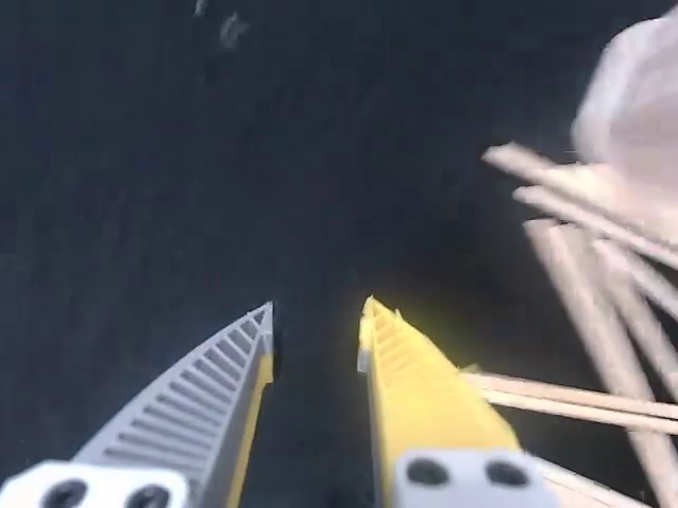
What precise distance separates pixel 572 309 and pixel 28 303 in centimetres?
24.5

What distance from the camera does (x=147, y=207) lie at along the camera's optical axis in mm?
215

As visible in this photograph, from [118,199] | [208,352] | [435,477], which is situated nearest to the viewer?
[435,477]

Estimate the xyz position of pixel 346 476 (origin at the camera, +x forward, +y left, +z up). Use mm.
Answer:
(218, -9, -103)

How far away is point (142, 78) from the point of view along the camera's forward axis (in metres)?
0.219

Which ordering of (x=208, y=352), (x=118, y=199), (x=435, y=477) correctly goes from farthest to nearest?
(x=118, y=199) > (x=208, y=352) > (x=435, y=477)

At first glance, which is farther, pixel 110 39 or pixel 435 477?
pixel 110 39

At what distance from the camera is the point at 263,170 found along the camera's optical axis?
0.217 m

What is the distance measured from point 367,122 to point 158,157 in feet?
0.311

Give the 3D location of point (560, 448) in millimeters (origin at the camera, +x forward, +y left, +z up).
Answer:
(219, -106, -91)

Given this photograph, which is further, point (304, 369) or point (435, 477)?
point (304, 369)

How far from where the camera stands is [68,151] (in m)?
0.216

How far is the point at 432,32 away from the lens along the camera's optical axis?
22.1 centimetres

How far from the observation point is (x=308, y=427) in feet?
0.711

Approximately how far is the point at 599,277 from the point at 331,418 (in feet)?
0.449

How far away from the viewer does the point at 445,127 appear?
21.9 cm

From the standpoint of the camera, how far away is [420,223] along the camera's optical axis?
0.715 ft

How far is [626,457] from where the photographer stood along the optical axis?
0.219m

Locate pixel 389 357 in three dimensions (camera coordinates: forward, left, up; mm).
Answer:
(107, -14, -25)

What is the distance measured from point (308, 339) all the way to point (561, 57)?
0.563ft

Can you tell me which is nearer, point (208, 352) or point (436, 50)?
point (208, 352)

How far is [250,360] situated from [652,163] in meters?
0.196

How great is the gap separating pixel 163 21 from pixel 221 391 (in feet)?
0.619
